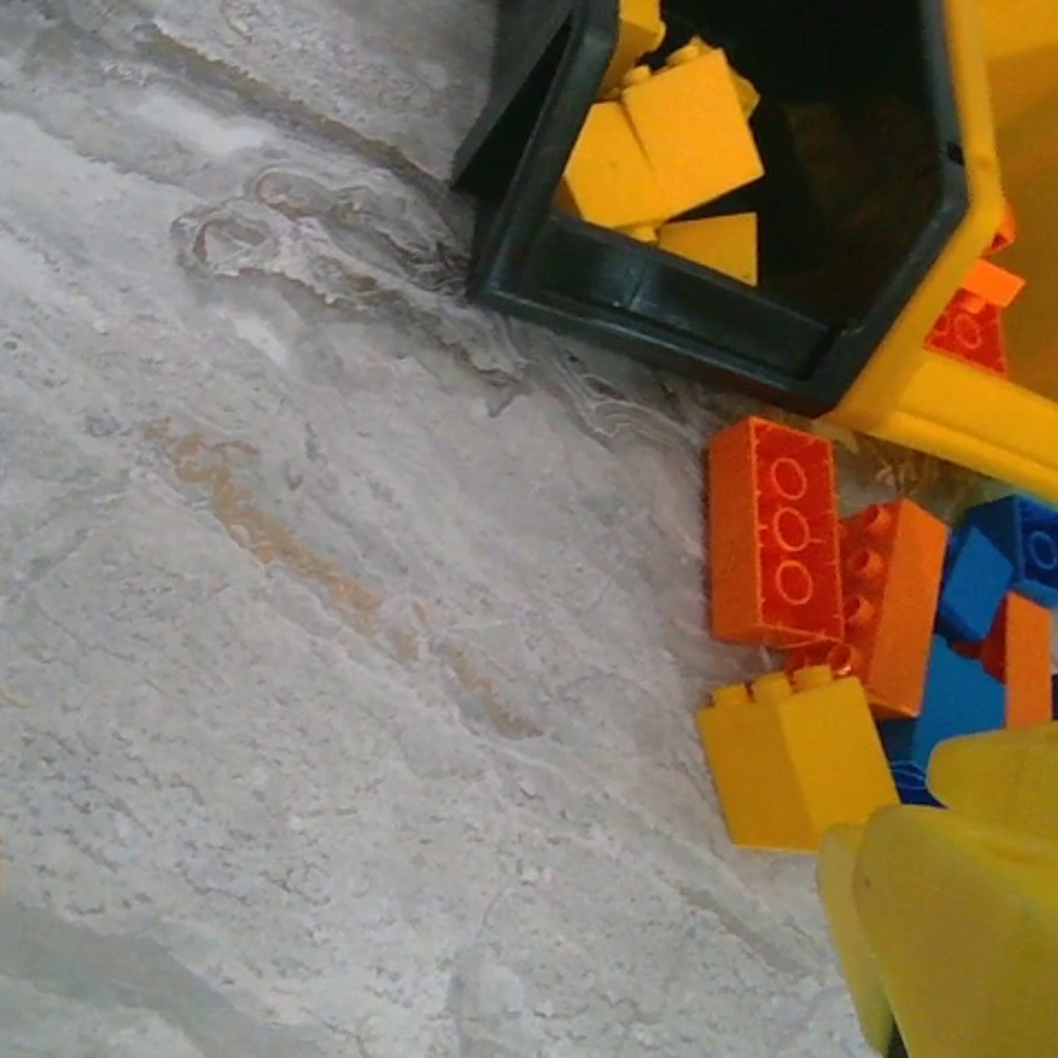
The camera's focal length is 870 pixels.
Say which is more distant from the camera: the orange brick seen at (776, 571) or the yellow bin seen at (1026, 56). Format: JSON
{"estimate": "yellow bin"}
Tell me the width of the orange brick seen at (776, 571) in the real world. [mm] Format: JSON
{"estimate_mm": 37}
depth of the blue brick seen at (977, 574)
[mm] Format: JSON
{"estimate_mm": 261}
What is the maximum extent of the orange brick seen at (776, 571) in mm? Format: JSON
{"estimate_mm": 66}
How far from the camera would you say the black bin seen at (858, 199) is in mm? Format: JSON
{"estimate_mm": 255}
